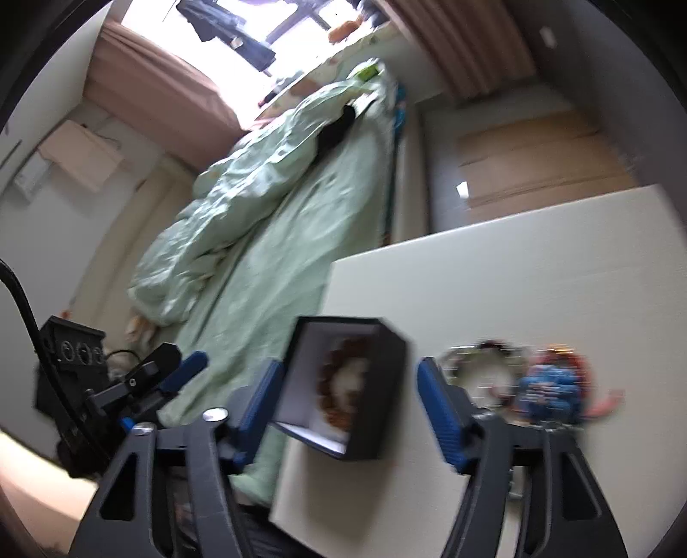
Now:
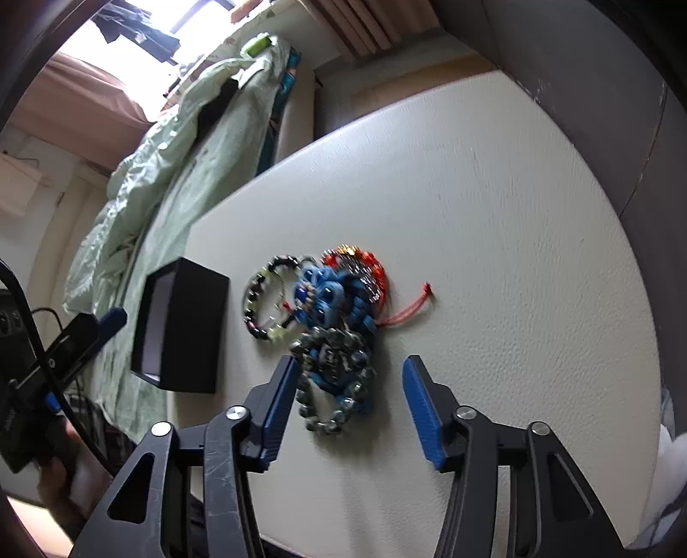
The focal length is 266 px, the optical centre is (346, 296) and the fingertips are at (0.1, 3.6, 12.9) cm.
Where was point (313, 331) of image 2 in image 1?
[544, 423]
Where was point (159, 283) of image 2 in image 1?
[313, 327]
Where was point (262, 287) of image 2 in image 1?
[465, 364]
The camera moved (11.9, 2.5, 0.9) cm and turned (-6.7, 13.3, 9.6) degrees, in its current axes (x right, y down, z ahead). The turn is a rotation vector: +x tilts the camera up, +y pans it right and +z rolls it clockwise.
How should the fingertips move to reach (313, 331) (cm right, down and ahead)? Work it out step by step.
In image 1: (544, 423)
Lens distortion: too large to triangulate
Estimated depth ≈ 13.3 cm
Right of the camera = (x - centre x) · depth / focal length = (313 - 346) · 13.3 / 266 = -1.7 cm
Down from the camera = (y - centre y) · depth / focal length = (331 - 296) · 13.3 / 266 = 1.8 cm
Offset = (right, down, depth) - fingertips = (-1.7, 1.8, 13.3) - (0.1, 3.6, 12.9) = (-1.8, -1.8, 0.4) cm
Would closing now pinch that exact spot? maybe
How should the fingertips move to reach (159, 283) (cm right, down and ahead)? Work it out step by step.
In image 1: (313, 327)
Lens distortion: too large to triangulate
Estimated depth ≈ 24.9 cm
Right of the camera ≈ -21.5 cm
Down from the camera ≈ -1.5 cm
Offset = (right, down, depth) - fingertips = (-21.5, -1.5, 24.9) - (0.1, 3.6, 12.9) = (-21.6, -5.1, 12.0) cm
Would closing now pinch that exact spot? no
